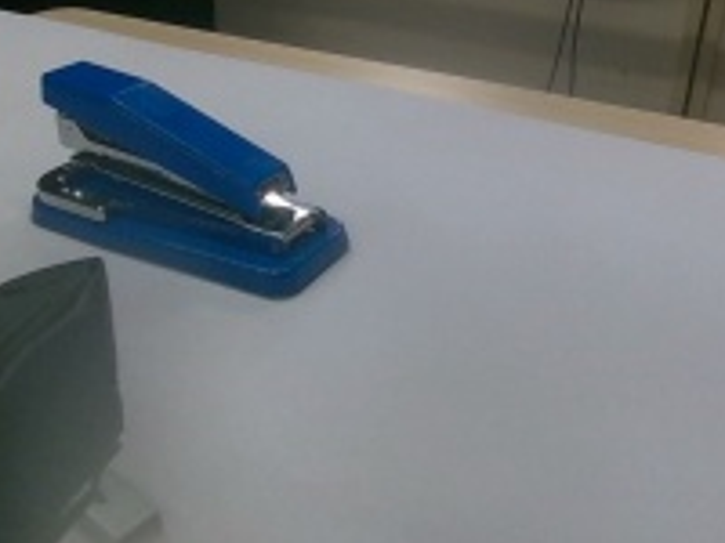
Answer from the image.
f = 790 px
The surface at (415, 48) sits 1599 mm from the camera.
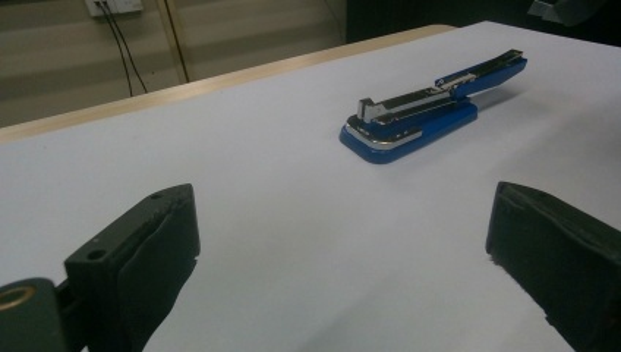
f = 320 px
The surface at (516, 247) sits 79 mm from the camera.
